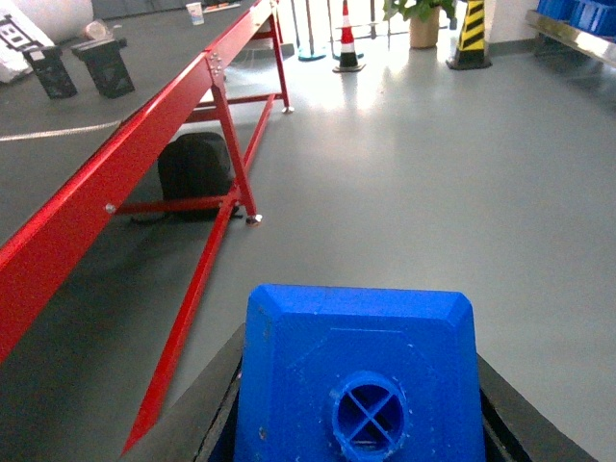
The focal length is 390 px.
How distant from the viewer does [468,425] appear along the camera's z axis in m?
0.065

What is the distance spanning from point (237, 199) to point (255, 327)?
1796 millimetres

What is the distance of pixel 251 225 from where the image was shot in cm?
188.8

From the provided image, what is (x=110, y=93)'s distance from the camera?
1.045 metres

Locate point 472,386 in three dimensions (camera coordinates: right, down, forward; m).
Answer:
(0.027, 0.025, 0.067)

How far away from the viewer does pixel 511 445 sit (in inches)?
2.43

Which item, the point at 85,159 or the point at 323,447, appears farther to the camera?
the point at 85,159

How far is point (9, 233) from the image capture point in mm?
592

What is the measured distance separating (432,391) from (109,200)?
0.832m

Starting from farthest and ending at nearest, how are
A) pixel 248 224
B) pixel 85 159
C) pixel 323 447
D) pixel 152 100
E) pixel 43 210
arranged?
1. pixel 248 224
2. pixel 152 100
3. pixel 85 159
4. pixel 43 210
5. pixel 323 447

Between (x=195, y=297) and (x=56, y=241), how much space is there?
76.1 cm

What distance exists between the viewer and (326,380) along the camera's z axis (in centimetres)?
6.5

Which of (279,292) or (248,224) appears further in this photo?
(248,224)

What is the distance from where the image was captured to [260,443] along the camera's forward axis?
6.5 centimetres

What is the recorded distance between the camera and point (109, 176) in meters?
0.775

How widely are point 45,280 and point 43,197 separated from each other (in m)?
0.161

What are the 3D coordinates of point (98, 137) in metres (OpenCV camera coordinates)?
(-0.484, -0.230, 0.855)

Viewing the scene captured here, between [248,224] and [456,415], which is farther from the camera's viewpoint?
[248,224]

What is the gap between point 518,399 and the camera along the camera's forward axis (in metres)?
0.072

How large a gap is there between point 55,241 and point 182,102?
2.116 ft

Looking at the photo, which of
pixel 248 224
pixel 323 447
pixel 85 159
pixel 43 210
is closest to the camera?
pixel 323 447

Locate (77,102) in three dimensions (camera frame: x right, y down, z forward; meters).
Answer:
(-0.665, -0.384, 1.070)

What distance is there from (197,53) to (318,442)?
152.2 centimetres
